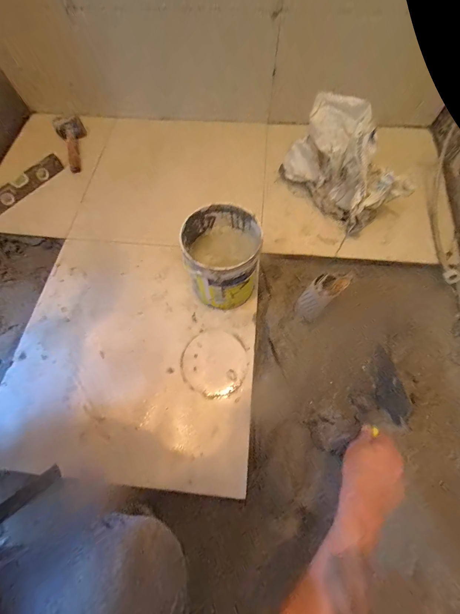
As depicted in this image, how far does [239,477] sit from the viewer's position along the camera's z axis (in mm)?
501

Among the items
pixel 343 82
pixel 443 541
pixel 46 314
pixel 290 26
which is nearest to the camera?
pixel 443 541

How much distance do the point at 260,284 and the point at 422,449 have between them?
0.521 metres

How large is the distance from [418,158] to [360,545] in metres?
1.109

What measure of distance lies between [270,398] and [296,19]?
1092mm

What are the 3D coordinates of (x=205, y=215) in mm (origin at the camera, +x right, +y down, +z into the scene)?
(-56, -205, 546)

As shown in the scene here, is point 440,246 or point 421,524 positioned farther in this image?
point 440,246

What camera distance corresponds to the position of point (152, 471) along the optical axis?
0.508 metres

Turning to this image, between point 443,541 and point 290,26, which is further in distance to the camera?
point 290,26

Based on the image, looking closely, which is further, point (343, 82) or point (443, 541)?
point (343, 82)

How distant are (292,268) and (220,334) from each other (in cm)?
29.3

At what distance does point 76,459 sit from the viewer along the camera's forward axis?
20.48 inches

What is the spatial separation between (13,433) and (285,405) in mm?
606

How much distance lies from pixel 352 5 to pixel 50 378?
1396mm

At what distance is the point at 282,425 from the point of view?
0.542 m

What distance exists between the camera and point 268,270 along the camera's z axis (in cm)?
70.9

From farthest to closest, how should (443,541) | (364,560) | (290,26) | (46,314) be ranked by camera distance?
(290,26)
(46,314)
(443,541)
(364,560)

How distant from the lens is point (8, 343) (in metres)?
0.651

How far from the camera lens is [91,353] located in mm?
605

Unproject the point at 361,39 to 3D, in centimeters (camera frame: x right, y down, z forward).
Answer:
(45.2, -92.2, 84.1)

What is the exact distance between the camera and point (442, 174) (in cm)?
74.9

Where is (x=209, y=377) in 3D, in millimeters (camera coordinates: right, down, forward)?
(-49, 169, 584)

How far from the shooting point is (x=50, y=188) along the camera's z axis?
0.834 m
